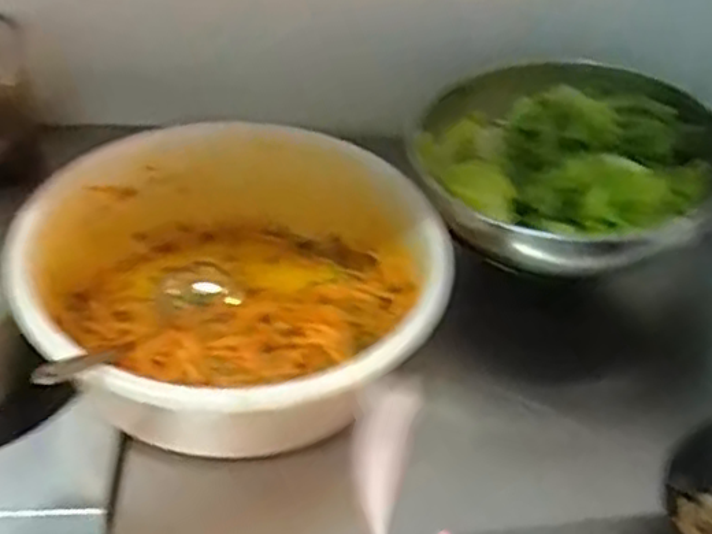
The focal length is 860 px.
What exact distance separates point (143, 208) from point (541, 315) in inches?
18.28

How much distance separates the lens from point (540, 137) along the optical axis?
0.784 metres

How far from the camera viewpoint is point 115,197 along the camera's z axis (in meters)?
0.845

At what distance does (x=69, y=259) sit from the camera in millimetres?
859

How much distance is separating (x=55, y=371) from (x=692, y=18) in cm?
73.9

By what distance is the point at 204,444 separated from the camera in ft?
2.285

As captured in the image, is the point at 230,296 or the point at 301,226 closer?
the point at 230,296

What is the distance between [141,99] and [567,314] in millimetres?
639

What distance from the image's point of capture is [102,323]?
2.512 ft

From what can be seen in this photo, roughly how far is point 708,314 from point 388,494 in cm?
68.0

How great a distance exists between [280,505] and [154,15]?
0.641 meters

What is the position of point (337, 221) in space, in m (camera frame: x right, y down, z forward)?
(-0.021, -0.052, 0.975)

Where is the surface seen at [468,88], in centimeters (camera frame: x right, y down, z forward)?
(12.4, -19.7, 93.7)

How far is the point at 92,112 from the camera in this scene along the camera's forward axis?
1.150 m

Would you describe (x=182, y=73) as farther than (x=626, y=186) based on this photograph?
Yes

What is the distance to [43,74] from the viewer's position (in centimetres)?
97.8

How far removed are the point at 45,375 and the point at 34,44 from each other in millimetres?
510

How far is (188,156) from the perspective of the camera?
860 mm

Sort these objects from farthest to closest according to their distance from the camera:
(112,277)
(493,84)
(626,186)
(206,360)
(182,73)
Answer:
(182,73) > (493,84) > (112,277) > (626,186) > (206,360)

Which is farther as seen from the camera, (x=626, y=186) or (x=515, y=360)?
(x=515, y=360)

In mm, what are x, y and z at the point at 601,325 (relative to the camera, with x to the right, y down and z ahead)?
(287, 68, 986)

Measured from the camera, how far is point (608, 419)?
967 mm

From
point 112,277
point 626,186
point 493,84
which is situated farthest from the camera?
point 493,84
